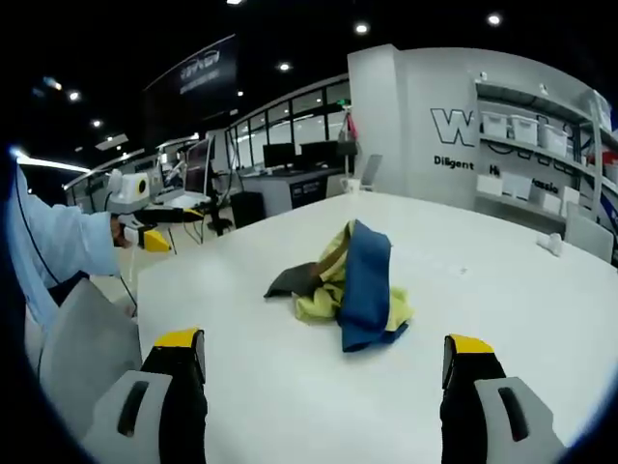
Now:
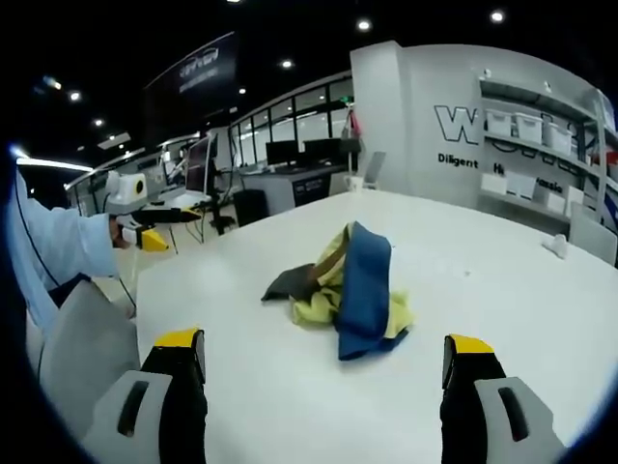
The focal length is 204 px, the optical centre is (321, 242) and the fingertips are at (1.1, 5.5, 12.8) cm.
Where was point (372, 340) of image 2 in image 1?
[374, 333]
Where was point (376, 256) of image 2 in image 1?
[377, 252]
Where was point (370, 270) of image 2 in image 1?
[371, 265]
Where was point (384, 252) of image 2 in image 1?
[385, 250]
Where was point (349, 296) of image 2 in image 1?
[351, 290]
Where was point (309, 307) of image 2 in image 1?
[312, 303]
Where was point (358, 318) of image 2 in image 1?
[361, 311]
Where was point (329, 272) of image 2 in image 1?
[331, 268]
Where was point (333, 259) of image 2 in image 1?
[335, 256]
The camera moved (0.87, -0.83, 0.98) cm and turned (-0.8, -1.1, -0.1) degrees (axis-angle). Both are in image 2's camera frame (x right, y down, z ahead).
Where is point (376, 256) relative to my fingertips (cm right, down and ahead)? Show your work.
Same point in image 1: (377, 252)
Lens distortion: small
Corrected for the turn = (377, 252) rotated by (0.8, 1.1, 0.1) degrees = (381, 249)
Shift in y = 249 - 256 = -7 px, too small to triangulate
Depth ≈ 25.9 cm
Right of the camera ≈ 7.2 cm
Down from the camera ≈ 1.8 cm
Offset = (right, down, depth) - fingertips = (7.2, 1.8, 25.9) - (1.1, 5.5, 12.8) = (6.1, -3.7, 13.1) cm
Would closing now pinch that exact spot? no
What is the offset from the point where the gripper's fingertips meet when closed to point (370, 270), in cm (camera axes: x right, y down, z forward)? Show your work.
Same point in image 1: (371, 265)
Lens distortion: small
Corrected for the turn = (371, 265) rotated by (0.8, 1.1, 0.1) degrees = (375, 262)
Shift in y = 262 - 270 = -8 px, too small to triangulate
Depth ≈ 25.9 cm
Right of the camera ≈ 6.4 cm
Down from the camera ≈ 3.6 cm
Offset = (right, down, depth) - fingertips = (6.4, 3.6, 25.9) - (1.1, 5.5, 12.8) = (5.3, -1.9, 13.1) cm
Would closing now pinch that exact spot? no
